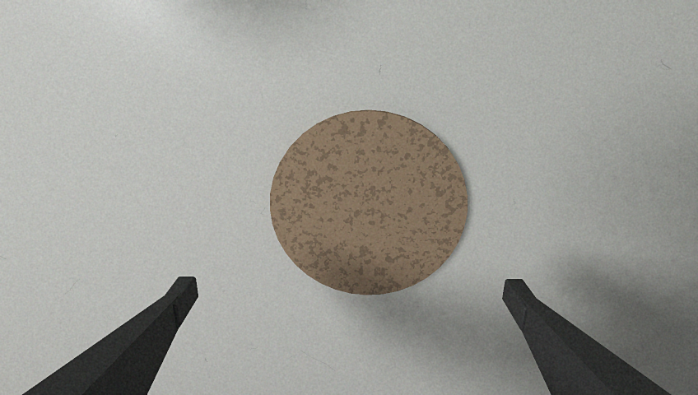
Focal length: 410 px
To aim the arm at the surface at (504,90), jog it seven centimetres right and six centimetres up.
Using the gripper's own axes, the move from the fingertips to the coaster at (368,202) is one centimetre right, one centimetre up and six centimetres forward.
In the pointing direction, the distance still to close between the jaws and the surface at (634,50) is six centimetres.
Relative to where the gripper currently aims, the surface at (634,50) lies twelve centimetres right and eight centimetres up.
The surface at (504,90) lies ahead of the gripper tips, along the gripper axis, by six centimetres.
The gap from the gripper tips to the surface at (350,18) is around eleven centimetres.
